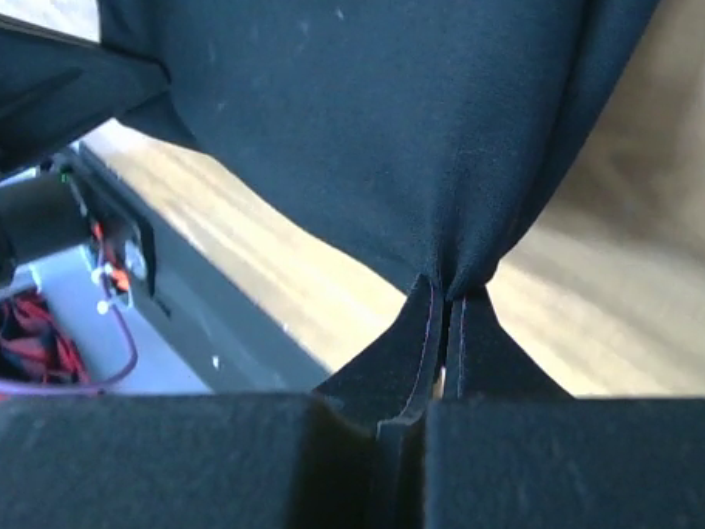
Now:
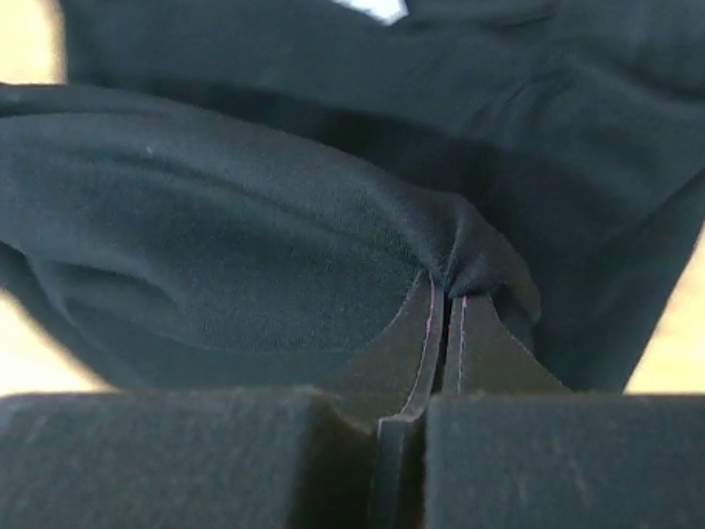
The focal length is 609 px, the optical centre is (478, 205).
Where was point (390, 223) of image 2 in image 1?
moved
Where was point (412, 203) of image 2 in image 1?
moved
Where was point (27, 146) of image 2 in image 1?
out of view
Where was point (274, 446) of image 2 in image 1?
on the gripper
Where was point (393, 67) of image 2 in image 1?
out of view
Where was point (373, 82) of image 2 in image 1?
out of view
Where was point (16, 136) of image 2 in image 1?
out of view
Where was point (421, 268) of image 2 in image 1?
moved
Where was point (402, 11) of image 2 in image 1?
out of view
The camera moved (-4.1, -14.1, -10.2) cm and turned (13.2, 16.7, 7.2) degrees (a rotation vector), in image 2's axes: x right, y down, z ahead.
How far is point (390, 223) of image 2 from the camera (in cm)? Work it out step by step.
Match in image 1: it moved, so can't triangulate
Estimated depth ≈ 15.5 cm
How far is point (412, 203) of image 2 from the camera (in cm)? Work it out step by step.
Match in image 1: it moved, so can't triangulate
Estimated depth ≈ 15.6 cm
